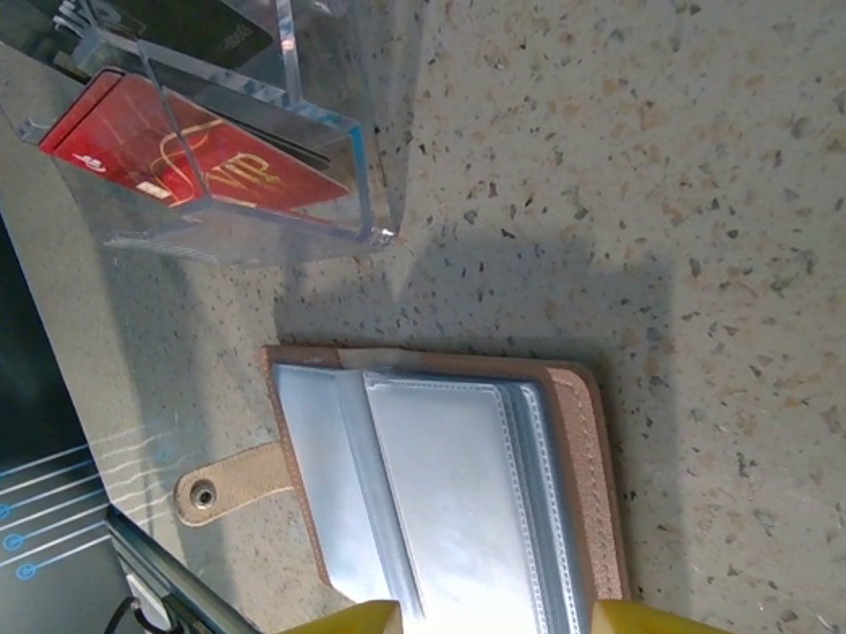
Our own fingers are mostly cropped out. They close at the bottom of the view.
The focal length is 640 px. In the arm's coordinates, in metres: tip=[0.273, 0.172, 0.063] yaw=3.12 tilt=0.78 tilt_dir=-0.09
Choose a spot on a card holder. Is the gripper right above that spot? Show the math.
Card holder: at (452, 487)
Spot straight below the gripper: (686, 487)
Error right in the image ≈ -0.059 m
Error up in the image ≈ -0.020 m
Image right, in the arm's axes = (cos(yaw), sin(yaw)) = (cos(3.12), sin(3.12)) = (-1.000, 0.022)
Image up, in the arm's axes = (-sin(yaw), cos(yaw)) = (-0.022, -1.000)
Move = error right * image right + error up * image up = -0.059 * (-1.000, 0.022) + (-0.020) * (-0.022, -1.000) = (0.059, 0.019) m
New position = tip + move = (0.273, 0.172) + (0.059, 0.019) = (0.332, 0.191) m
Distance to move = sqrt(0.059^2 + 0.019^2) = 0.062 m
Lined up (within 0.02 m)? 0.062 >= 0.02, so no
